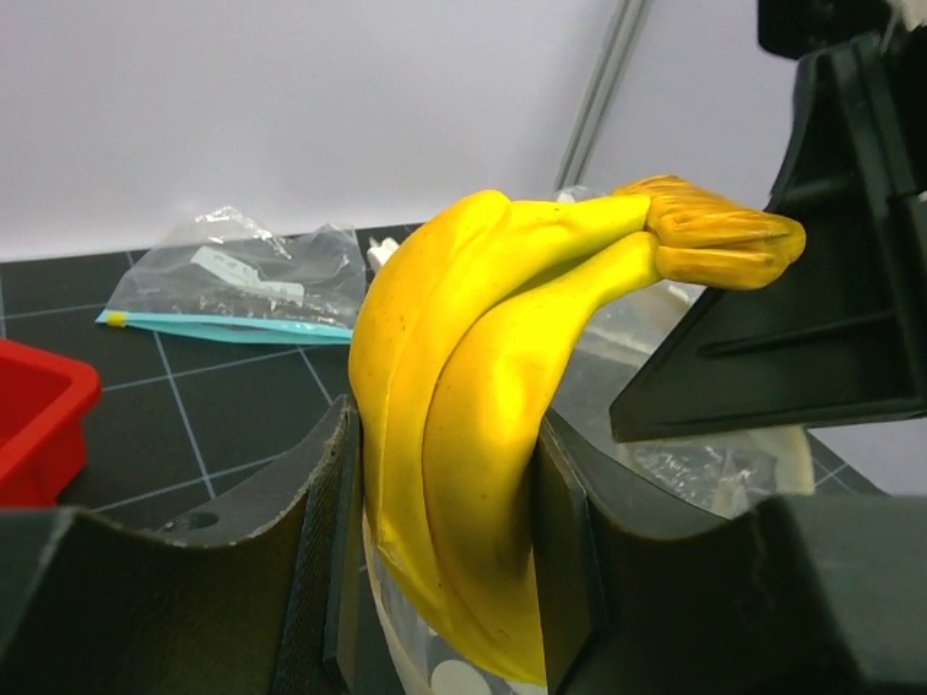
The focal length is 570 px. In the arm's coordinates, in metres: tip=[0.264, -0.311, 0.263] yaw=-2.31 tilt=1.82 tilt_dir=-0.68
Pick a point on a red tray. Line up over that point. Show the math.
Red tray: at (49, 390)
Where the gripper would land: (452, 420)
Gap right in the image ≈ -0.214 m
Gap up in the image ≈ 0.157 m
Image right, in the arm's axes = (cos(yaw), sin(yaw)) = (cos(-2.31), sin(-2.31)) = (-0.674, -0.739)
Image up, in the arm's axes = (-sin(yaw), cos(yaw)) = (0.739, -0.674)
Move = gap right × image right + gap up × image up = -0.214 × (-0.674, -0.739) + 0.157 × (0.739, -0.674) = (0.260, 0.052) m
Goal = tip + move = (0.264, -0.311) + (0.260, 0.052) = (0.524, -0.259) m
Length of the move = √(0.260² + 0.052²) = 0.265 m
Already lined up (within 0.02 m)? 0.265 ≥ 0.02, so no
